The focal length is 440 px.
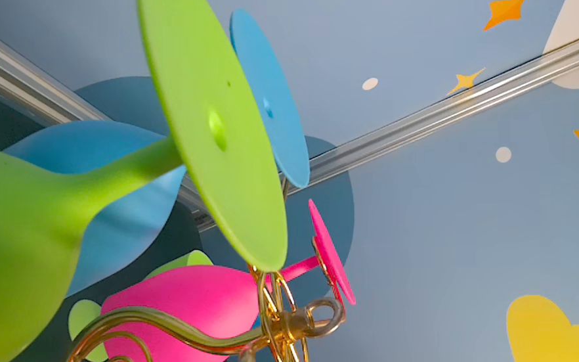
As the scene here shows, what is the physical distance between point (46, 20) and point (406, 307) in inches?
25.63

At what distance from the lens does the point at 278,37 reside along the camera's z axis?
1.971 ft

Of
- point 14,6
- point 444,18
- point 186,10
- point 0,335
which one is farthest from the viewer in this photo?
point 444,18

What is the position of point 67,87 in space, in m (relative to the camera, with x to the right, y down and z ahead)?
(-0.265, -0.095, 0.565)

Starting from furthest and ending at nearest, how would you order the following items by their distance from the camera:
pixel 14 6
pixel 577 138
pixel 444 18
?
1. pixel 577 138
2. pixel 444 18
3. pixel 14 6

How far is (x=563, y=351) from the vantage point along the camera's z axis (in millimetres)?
688

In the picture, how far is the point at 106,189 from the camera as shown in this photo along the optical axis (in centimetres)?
12.7

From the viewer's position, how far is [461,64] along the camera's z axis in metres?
0.766

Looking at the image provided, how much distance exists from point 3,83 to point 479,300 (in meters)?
0.728

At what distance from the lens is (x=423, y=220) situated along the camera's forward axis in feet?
2.695

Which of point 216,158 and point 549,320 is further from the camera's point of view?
point 549,320

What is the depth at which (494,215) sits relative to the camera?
0.787 metres

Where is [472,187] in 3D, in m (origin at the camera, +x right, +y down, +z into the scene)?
(0.323, 0.021, 0.812)

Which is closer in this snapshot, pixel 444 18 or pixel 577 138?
pixel 444 18

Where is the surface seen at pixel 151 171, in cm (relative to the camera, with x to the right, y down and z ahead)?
(-3.8, -0.1, 12.3)

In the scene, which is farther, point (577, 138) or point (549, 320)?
point (577, 138)

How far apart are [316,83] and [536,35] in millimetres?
347

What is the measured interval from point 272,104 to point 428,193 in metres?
0.669

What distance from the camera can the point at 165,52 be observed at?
94 mm

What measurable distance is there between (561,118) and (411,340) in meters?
0.426

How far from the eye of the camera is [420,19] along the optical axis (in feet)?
2.127

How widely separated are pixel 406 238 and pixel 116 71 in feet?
1.761

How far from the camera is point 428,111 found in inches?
33.44
